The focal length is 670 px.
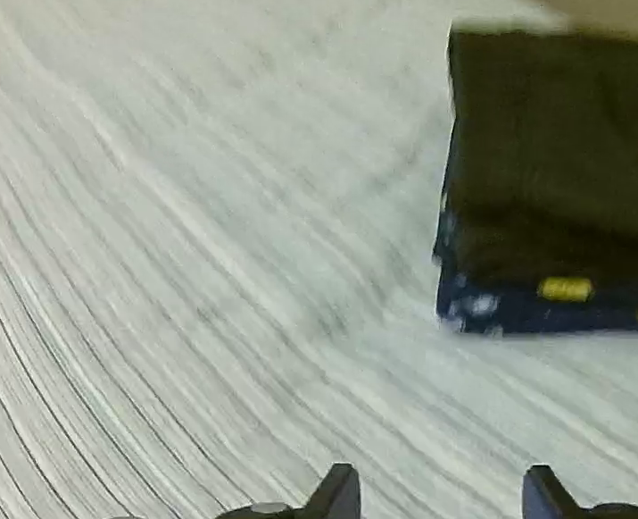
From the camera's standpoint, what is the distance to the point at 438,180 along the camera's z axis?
521mm

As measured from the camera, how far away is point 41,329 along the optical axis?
47.4 centimetres

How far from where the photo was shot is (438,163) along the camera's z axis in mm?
532

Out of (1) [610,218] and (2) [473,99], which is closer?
(1) [610,218]

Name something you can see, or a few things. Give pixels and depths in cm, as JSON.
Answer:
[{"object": "white ribbed bedspread", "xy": [97, 248], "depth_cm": 51.9}]

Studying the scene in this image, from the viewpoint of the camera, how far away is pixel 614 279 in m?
0.383

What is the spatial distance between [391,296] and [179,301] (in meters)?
0.150

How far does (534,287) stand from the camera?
15.62 inches

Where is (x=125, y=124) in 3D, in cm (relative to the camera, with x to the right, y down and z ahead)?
(-18.7, -12.9, 61.6)

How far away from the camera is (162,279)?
0.490 metres

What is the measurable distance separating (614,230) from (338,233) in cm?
20.2

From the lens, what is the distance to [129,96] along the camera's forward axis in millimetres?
646

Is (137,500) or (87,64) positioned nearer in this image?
(137,500)

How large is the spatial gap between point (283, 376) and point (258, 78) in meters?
0.325

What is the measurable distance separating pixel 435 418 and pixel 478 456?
1.44 inches

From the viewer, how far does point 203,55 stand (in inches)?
26.53

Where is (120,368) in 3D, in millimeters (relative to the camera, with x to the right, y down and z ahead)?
(-138, 71, 444)

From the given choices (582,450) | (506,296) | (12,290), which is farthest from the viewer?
(12,290)
